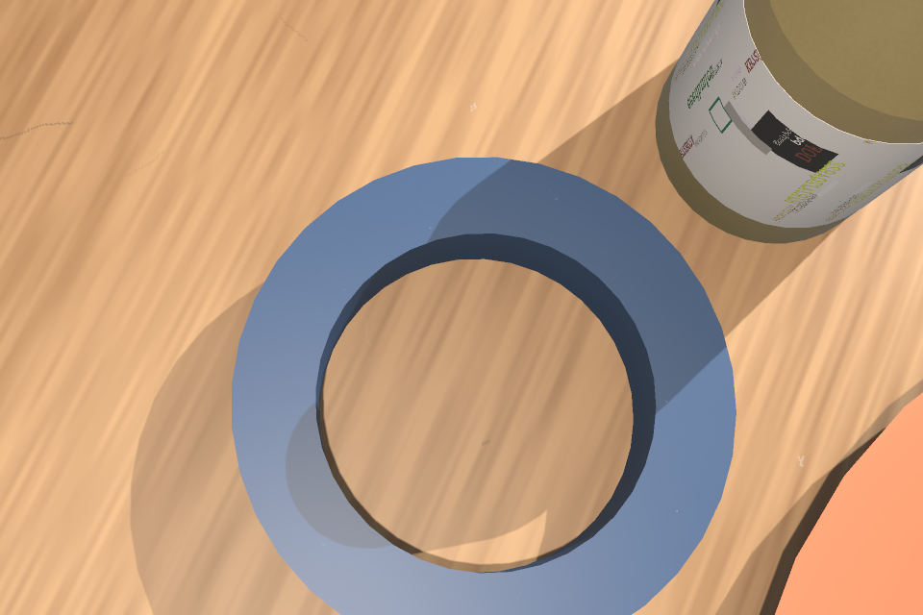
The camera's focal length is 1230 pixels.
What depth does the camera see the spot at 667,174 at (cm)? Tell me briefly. Somewhere near 31.1cm.
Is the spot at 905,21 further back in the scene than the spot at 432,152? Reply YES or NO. NO
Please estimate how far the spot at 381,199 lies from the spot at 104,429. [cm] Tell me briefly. Approximately 8.5cm.
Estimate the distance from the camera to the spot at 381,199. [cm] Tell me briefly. The camera is 28.0cm from the spot at 381,199.
